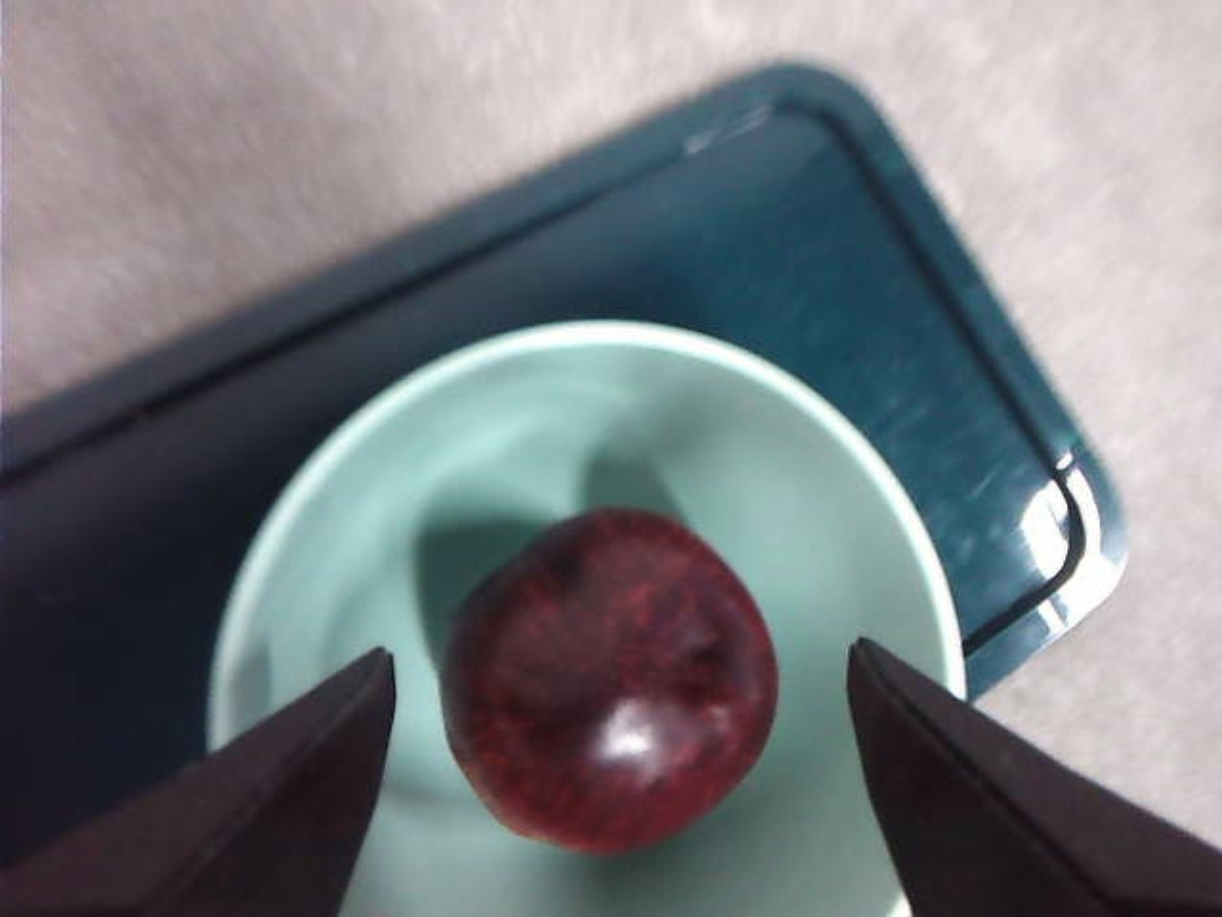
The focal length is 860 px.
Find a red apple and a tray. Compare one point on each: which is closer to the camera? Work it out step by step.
Red apple: pixel (608, 667), depth ≈ 13.9 cm
Tray: pixel (760, 218), depth ≈ 22.6 cm
Depths: 13.9 < 22.6
Answer: red apple
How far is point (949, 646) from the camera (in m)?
0.156
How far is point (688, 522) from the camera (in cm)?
19.9
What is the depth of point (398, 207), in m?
0.208
